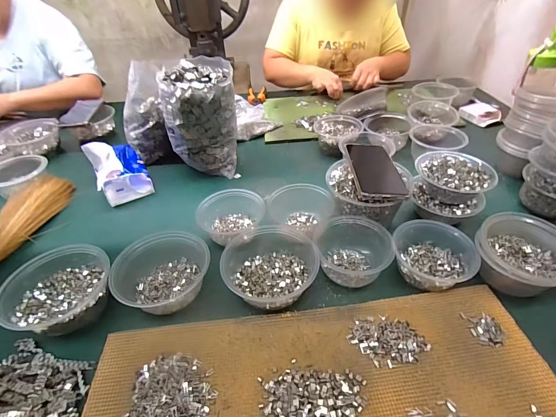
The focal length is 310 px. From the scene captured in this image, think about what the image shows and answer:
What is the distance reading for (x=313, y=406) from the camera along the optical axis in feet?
1.092

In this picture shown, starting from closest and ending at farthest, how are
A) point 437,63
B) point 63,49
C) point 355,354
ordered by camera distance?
point 355,354 → point 63,49 → point 437,63

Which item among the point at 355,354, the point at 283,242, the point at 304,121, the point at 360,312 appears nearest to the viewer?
the point at 355,354

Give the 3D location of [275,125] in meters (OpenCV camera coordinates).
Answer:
(-0.007, -0.221, 0.830)

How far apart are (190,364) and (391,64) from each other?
1030 millimetres

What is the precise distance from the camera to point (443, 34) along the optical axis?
1.292 meters

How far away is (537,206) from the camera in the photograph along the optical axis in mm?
549

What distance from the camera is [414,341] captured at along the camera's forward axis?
1.264ft

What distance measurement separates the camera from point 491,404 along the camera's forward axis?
33.3cm

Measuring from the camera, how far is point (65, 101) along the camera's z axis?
936 millimetres

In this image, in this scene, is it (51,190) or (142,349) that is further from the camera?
(51,190)

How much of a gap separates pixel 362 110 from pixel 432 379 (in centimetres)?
60.1

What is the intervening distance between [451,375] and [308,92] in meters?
0.874

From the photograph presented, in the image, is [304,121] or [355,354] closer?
[355,354]

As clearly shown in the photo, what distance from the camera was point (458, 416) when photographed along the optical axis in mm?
325

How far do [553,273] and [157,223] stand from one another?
0.683 meters

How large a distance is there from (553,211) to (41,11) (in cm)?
136.4

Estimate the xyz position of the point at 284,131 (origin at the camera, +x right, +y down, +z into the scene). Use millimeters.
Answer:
(17, -204, 822)

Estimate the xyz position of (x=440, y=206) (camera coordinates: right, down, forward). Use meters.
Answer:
(0.273, -0.004, 0.522)

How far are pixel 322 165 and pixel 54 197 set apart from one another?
56.2cm

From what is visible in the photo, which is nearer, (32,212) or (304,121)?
(32,212)

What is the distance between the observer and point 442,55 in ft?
4.318

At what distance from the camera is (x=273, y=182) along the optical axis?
671mm
